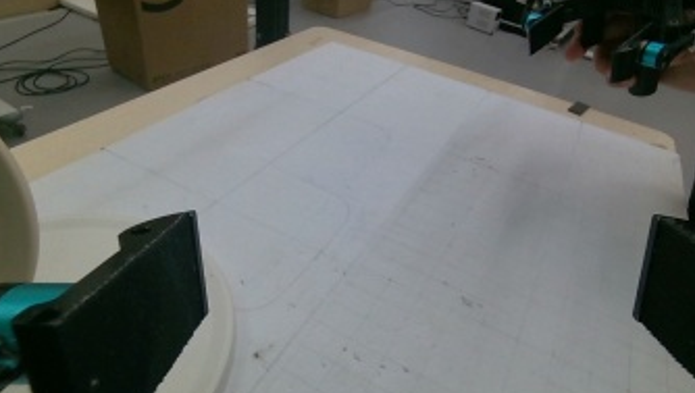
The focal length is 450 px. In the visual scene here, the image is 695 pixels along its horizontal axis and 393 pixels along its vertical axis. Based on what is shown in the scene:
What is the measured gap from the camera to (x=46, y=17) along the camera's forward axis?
91.61 inches

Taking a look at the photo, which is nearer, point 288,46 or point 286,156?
point 286,156

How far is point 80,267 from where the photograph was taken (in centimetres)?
28.7

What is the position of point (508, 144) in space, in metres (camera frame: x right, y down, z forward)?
(0.183, -0.059, 0.502)

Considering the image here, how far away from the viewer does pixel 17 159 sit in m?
0.409

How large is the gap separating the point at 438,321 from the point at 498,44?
2882 millimetres

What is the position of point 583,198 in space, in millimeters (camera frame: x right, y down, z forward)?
(234, 2, 432)

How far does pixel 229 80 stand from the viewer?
582 millimetres

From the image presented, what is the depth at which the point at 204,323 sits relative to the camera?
0.263 meters

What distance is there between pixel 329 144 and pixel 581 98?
2.249 metres

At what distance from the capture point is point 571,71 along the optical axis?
2.594 meters

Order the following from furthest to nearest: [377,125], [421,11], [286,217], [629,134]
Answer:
[421,11] > [629,134] > [377,125] > [286,217]

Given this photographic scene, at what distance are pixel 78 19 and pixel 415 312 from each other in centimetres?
265.6

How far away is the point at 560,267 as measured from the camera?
1.138 ft

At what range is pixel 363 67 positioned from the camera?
62.9 centimetres

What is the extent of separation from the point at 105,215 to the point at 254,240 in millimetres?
113

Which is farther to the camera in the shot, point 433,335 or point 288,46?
point 288,46

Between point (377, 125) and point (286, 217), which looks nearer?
point (286, 217)

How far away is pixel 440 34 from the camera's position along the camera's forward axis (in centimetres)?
283.4

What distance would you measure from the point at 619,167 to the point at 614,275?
0.651 feet

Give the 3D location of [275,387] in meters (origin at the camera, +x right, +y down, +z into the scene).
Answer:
(-0.039, 0.105, 0.247)

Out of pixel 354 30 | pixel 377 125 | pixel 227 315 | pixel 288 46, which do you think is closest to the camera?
pixel 227 315

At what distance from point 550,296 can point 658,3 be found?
0.781 ft
